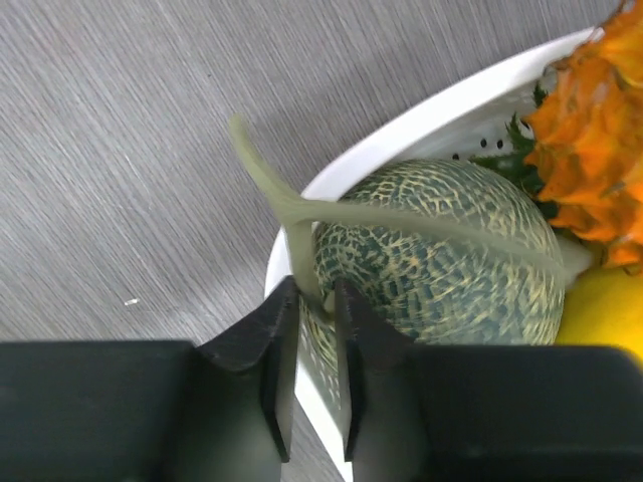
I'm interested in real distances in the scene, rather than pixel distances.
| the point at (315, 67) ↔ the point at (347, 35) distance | 1.0 in. |
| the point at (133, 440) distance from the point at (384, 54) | 9.5 in. |
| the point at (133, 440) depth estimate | 1.2 in. |
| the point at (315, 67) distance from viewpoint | 8.8 in. |
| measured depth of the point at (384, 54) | 9.1 in. |
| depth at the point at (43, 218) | 8.3 in. |
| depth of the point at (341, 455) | 7.1 in. |
